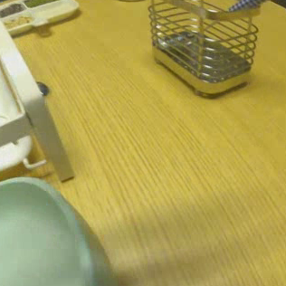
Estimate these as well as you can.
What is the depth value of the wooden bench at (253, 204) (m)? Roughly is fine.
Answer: Roughly 0.21 metres.
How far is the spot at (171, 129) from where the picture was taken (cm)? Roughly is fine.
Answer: 26 centimetres, roughly.
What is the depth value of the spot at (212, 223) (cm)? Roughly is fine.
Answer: That's 20 centimetres.
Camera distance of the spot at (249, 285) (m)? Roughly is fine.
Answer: About 0.16 metres from the camera.
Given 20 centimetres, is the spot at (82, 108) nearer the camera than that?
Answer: No
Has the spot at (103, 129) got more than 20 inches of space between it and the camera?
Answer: No
